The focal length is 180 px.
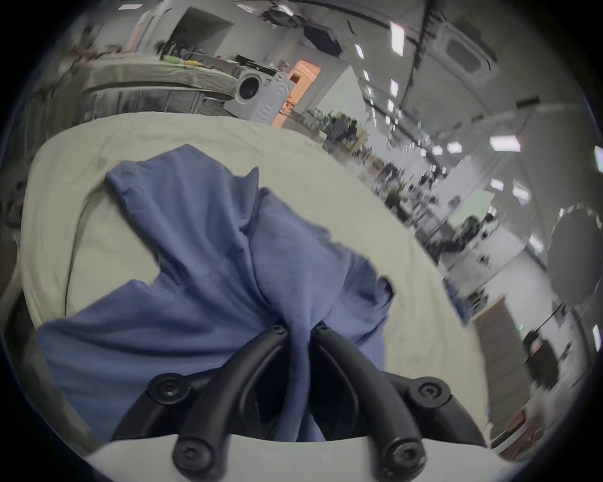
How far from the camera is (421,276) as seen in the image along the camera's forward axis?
51.9 centimetres

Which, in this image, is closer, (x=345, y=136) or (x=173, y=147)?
(x=173, y=147)

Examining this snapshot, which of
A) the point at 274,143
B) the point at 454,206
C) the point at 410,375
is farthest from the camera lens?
the point at 454,206

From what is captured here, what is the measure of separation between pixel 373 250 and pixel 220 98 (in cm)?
154.3

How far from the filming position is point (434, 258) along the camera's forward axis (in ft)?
7.27

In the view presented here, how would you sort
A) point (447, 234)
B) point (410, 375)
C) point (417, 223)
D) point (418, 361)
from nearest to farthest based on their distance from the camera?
1. point (410, 375)
2. point (418, 361)
3. point (447, 234)
4. point (417, 223)

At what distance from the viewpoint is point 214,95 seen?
0.95m

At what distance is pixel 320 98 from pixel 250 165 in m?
7.46

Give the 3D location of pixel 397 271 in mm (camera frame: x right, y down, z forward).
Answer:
(231, 72, 389)

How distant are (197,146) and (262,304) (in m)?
0.28

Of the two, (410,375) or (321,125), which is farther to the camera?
(321,125)

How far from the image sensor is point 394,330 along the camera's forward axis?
232 mm

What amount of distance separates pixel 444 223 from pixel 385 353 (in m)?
4.21

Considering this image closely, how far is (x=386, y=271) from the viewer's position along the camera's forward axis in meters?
0.35

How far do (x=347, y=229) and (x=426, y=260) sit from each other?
700 mm

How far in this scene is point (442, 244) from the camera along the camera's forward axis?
2275 millimetres

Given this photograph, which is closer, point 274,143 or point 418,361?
point 418,361

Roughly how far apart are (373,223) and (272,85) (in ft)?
7.79

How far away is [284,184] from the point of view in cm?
32.0

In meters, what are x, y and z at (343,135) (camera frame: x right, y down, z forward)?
(1.642, -4.196, 6.100)

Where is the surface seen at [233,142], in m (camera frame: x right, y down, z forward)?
(-0.147, -0.215, 0.328)

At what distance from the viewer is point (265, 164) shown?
1.098 ft

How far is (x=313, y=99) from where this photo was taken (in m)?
5.50
